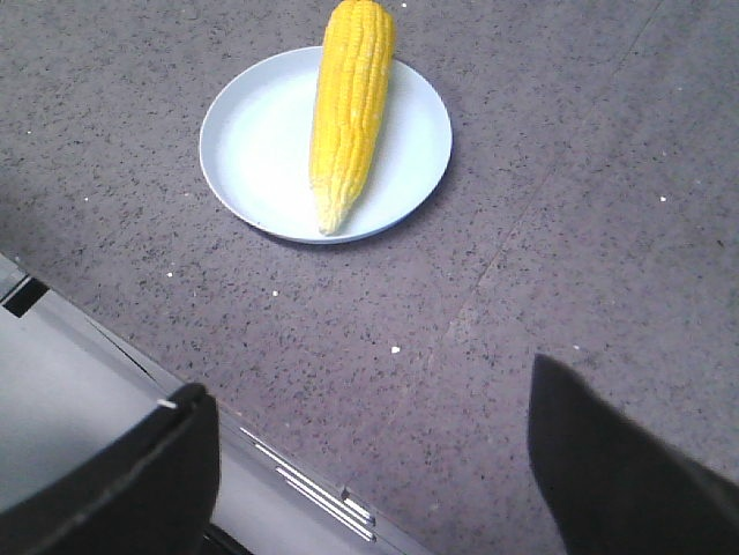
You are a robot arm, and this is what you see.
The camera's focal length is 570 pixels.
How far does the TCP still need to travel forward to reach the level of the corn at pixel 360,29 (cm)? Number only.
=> 34.2
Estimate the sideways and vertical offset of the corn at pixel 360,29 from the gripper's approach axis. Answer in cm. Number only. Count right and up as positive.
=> (-0.9, 8.4)
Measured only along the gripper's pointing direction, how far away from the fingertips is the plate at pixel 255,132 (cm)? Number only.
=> 34.9
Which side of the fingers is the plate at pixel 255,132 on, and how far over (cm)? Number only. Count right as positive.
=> -9.1
